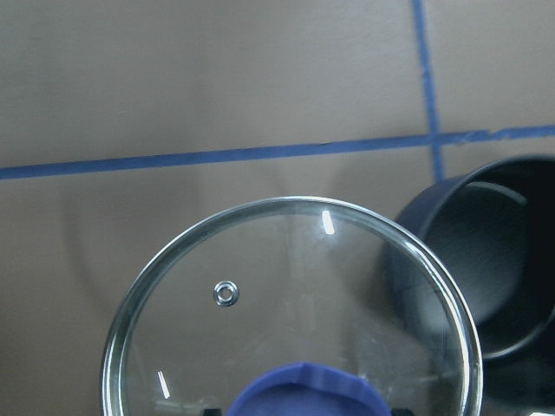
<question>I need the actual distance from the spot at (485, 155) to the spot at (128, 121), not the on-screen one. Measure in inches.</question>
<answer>About 12.0 in apart.</answer>
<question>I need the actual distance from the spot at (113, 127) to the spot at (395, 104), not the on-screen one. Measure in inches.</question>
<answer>About 9.4 in apart.</answer>
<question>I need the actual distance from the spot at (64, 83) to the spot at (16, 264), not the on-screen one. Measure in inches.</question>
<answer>About 6.1 in apart.</answer>
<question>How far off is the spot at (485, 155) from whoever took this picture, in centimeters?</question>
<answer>I'd say 34.7 cm.</answer>
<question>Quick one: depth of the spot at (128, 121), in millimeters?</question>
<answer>About 337 mm.</answer>
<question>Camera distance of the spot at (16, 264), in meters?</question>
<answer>The depth is 0.333 m.</answer>
